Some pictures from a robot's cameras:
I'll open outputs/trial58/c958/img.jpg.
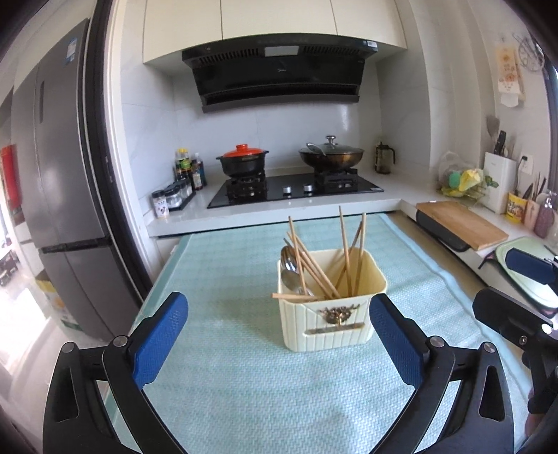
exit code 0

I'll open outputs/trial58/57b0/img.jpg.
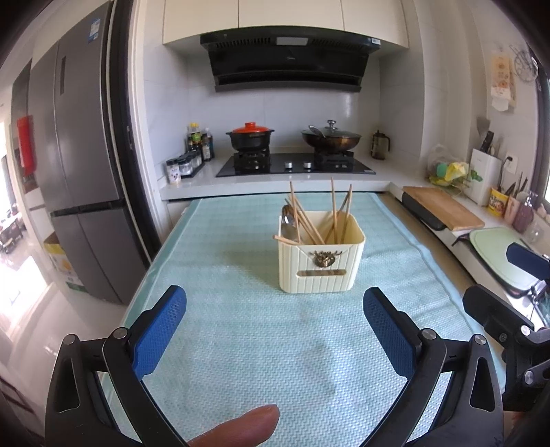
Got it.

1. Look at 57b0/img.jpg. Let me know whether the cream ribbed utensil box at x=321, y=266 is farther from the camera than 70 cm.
no
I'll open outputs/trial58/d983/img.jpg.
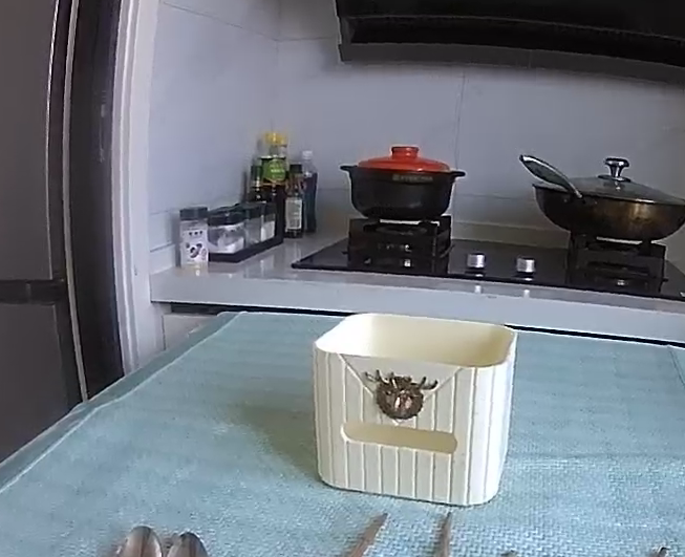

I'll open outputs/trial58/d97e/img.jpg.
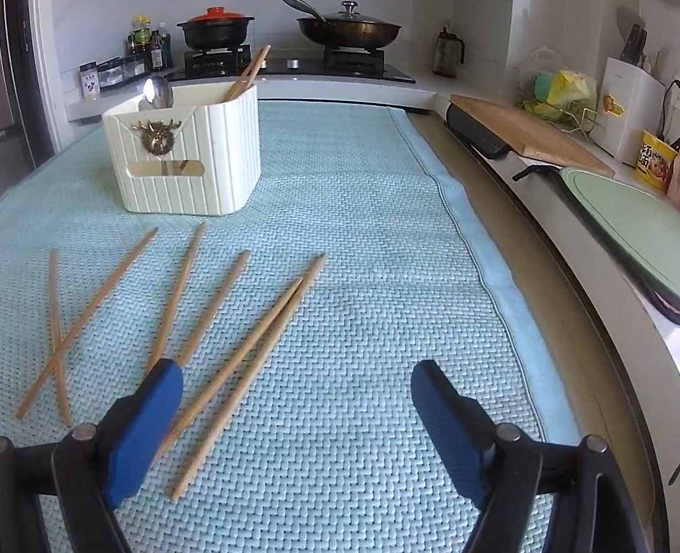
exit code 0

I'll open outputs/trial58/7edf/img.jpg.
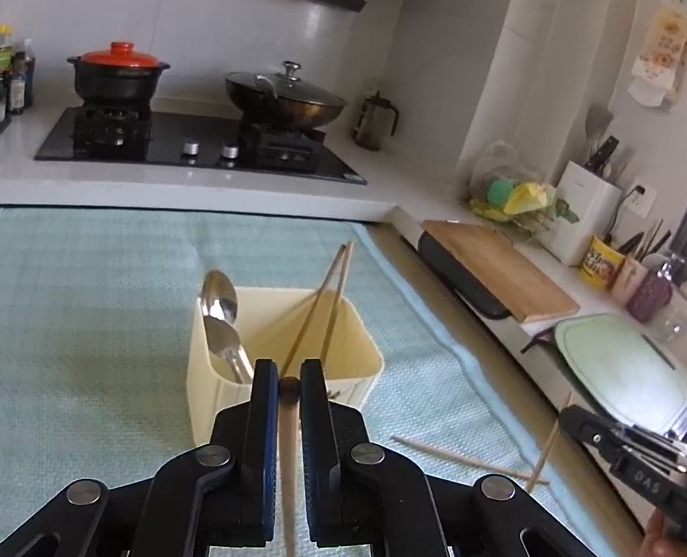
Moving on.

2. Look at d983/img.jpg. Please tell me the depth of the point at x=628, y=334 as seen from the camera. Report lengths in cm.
94.3
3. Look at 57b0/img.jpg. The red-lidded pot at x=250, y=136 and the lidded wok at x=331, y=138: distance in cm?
39.1
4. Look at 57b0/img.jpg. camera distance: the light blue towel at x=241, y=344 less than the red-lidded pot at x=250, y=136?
yes
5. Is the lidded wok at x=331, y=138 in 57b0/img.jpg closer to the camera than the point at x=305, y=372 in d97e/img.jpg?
no
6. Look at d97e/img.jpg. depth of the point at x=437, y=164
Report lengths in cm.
51.5
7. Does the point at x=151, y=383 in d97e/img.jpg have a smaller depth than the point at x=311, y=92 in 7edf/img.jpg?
yes
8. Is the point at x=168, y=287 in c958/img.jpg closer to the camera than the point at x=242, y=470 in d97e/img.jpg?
no
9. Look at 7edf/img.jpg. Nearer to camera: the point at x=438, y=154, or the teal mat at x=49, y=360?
teal mat at x=49, y=360
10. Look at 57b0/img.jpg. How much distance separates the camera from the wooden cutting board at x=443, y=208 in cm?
56.6
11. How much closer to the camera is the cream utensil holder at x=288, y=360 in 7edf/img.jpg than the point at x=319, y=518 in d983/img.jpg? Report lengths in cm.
7.9
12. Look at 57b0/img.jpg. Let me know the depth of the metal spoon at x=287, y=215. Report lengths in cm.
45.2
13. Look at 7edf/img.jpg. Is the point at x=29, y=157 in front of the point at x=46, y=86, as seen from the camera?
yes
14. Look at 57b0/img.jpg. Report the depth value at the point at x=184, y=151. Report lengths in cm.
112.4
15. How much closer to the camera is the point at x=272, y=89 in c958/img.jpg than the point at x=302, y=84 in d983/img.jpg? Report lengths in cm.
63.3
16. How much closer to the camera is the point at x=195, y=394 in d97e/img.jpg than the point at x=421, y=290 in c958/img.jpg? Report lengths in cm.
20.9
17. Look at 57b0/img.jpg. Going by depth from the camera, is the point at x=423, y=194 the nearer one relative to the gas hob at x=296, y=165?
yes
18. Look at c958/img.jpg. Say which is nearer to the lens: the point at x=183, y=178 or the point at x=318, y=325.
point at x=318, y=325
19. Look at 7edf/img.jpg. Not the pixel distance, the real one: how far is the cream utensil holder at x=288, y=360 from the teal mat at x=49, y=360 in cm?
27.7
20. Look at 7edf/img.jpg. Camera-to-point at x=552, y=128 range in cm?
100.9
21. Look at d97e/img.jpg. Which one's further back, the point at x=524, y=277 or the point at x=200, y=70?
point at x=200, y=70
